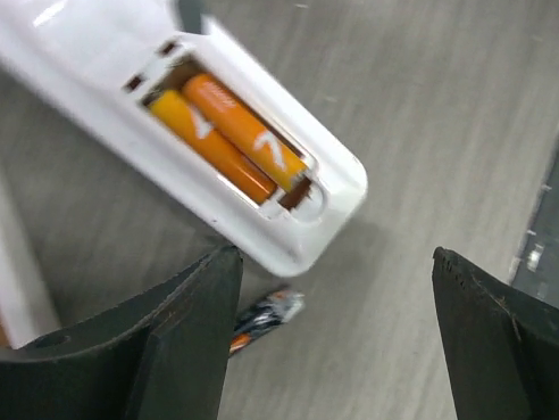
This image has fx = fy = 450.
distance left right from fingers to the loose dark battery (centimeters)? A rough figure will do.

3 cm left

For the white remote, what's the left/right correction for the gripper (centimeters)? A rough figure will do.

6 cm left

If we only count the gripper's forward direction, how far is the white remote from the fingertips (centimeters)? A rough figure will do.

3 cm

